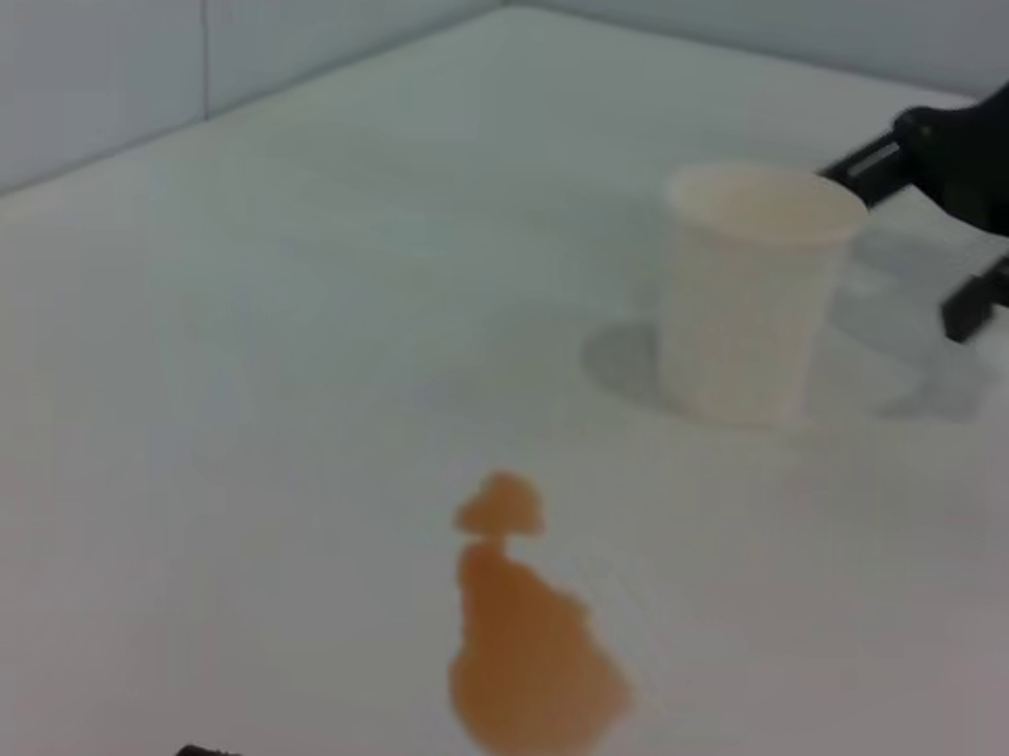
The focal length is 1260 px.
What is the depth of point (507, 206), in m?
0.630
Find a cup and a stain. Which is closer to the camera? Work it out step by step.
Cup: pixel (750, 291), depth ≈ 43.4 cm
Stain: pixel (530, 653), depth ≈ 34.9 cm
Comparison: 34.9 < 43.4
Closer to the camera: stain
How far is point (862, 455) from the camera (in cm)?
45.3
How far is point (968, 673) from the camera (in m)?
0.357
